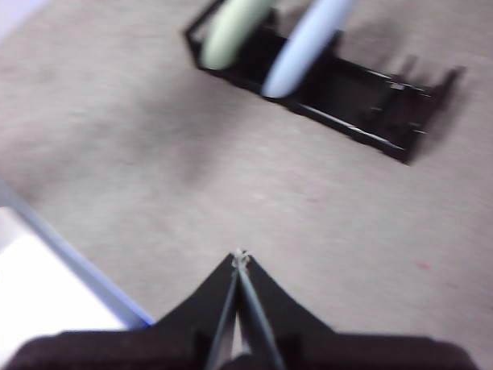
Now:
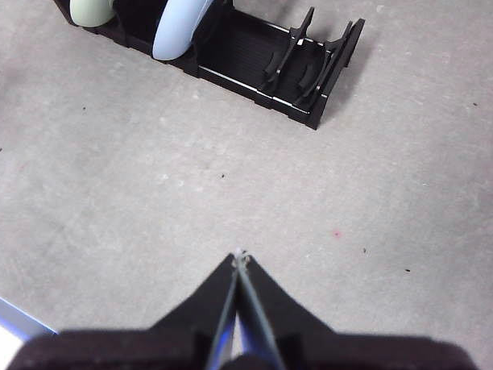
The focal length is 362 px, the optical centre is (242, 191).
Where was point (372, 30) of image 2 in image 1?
[472, 78]
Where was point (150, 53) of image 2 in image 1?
[260, 92]
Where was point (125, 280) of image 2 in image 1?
hidden
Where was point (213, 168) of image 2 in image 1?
[305, 193]
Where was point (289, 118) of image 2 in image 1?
[383, 153]
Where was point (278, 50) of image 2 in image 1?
[376, 94]
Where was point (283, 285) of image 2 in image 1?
[365, 310]
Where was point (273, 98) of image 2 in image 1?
[369, 135]
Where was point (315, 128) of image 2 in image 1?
[408, 164]
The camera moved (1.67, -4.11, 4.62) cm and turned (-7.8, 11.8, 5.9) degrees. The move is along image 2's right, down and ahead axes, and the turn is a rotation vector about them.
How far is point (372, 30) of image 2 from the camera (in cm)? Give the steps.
Same point in image 1: (472, 78)
Lens distortion: small
Without the rotation = (472, 78) rotated by (7.8, -11.8, -5.9) degrees = (373, 17)
Shift in y = 17 − 30 = -13 px
Pixels from centre = 17 − 191 = -174 px
Depth = (focal length × move down − pixels from centre × move ahead) ÷ shift = (362 × (-4.11) − (-174) × 4.62) ÷ (-13) = (-1487.82 − (-803.88)) ÷ (-13) = -683.94 ÷ (-13) = 52.6 cm
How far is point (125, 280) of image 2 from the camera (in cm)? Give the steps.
Same point in image 1: hidden, so can't triangulate
Estimated depth ≈ 43.5 cm
